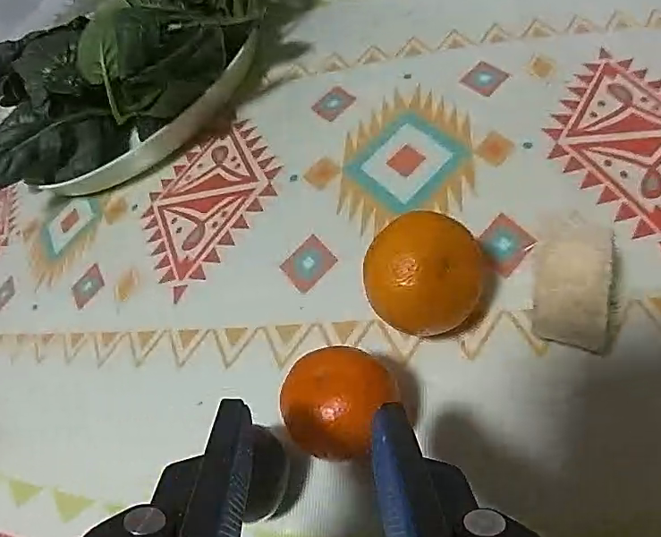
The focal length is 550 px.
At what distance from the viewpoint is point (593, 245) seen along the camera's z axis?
0.432 ft

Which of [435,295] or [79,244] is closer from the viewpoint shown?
[435,295]

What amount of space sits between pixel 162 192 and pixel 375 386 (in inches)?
6.40

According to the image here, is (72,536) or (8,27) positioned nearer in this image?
(72,536)

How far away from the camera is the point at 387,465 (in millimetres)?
101

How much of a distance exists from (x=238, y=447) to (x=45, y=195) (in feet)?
0.878

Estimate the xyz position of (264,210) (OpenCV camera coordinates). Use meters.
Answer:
(-0.027, -0.024, 0.225)

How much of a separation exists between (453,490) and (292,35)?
0.899ft

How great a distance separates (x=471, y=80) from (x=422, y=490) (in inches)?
7.40

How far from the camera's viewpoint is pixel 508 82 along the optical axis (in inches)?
8.57

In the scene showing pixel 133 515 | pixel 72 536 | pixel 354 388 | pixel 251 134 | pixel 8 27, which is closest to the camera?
pixel 133 515

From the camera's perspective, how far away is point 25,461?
19.7 centimetres

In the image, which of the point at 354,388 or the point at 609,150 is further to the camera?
the point at 609,150

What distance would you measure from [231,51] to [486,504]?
234mm

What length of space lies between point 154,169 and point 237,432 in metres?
0.199

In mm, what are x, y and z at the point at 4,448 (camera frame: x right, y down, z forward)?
(-145, 81, 205)

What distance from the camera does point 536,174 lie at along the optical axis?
7.41 inches

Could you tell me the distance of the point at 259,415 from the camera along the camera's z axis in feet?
0.573

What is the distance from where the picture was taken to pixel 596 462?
13.0cm

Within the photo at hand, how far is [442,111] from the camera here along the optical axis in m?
0.221

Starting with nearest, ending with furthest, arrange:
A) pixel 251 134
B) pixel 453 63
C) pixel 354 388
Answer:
pixel 354 388 → pixel 453 63 → pixel 251 134

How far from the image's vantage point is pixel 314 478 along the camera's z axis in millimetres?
156

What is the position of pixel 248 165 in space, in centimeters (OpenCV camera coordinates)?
(-3.7, -4.7, 24.5)
